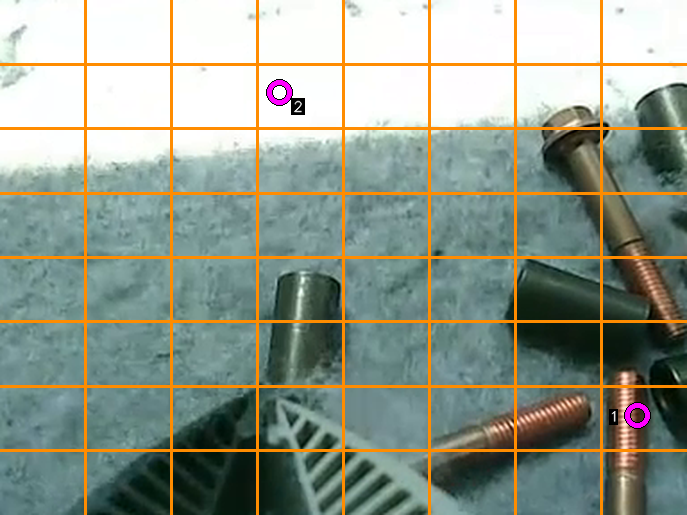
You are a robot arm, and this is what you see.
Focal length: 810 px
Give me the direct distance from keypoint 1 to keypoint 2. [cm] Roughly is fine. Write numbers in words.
fifteen centimetres
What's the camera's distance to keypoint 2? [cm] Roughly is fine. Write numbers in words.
twenty-seven centimetres
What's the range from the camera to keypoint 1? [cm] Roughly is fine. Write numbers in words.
twenty-one centimetres
